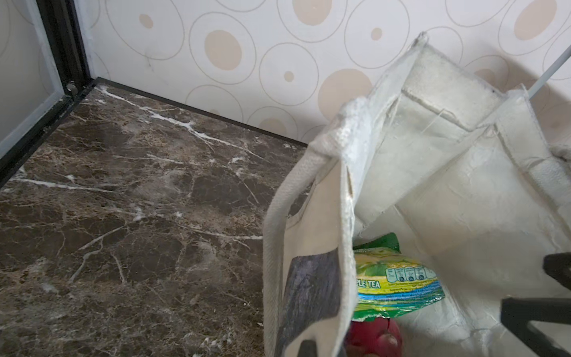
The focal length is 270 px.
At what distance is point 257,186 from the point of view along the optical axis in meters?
0.433

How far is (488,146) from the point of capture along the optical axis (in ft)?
0.689

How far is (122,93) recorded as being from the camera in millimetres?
476

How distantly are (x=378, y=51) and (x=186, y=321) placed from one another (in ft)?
1.512

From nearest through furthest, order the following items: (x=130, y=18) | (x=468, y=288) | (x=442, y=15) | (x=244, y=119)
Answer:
(x=468, y=288)
(x=442, y=15)
(x=130, y=18)
(x=244, y=119)

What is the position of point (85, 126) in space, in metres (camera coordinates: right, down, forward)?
(-0.268, -0.064, 0.413)

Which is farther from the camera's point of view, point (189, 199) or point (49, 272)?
point (189, 199)

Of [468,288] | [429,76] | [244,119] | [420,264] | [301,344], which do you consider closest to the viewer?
[301,344]

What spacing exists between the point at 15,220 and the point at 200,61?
0.314 m

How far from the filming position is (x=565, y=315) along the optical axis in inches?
4.43

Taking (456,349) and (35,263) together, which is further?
(35,263)

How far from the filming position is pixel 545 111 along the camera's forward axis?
497 mm

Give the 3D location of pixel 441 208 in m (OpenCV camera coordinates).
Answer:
(0.166, 0.029, 0.264)

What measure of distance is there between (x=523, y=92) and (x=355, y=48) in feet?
1.069

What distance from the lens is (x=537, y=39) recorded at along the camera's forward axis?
1.372 feet

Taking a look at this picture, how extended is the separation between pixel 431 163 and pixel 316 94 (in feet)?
1.079

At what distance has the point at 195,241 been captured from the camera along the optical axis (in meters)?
0.346

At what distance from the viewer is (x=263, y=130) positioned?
0.561 m

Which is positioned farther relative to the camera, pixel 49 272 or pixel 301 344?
pixel 49 272

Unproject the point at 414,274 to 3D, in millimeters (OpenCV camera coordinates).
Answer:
(113, 79, 218)

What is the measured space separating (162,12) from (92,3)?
0.095 meters

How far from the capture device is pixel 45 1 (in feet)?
1.364

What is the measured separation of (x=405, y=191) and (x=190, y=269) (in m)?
0.252
